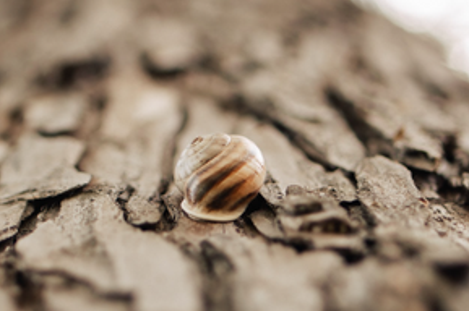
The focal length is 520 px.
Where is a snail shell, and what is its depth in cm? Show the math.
Pixel: (219, 177)
Edge pixels: (185, 211), (250, 140)
Apparent size = √((250 - 185)² + (211 - 140)²) = 96 px
Real size ≈ 2.1 cm
Depth = focal length × real size / apparent size = 520 × 2.1 / 96 = 11.4 cm
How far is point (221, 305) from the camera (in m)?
0.086
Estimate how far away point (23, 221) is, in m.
0.113
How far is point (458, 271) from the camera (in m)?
0.085
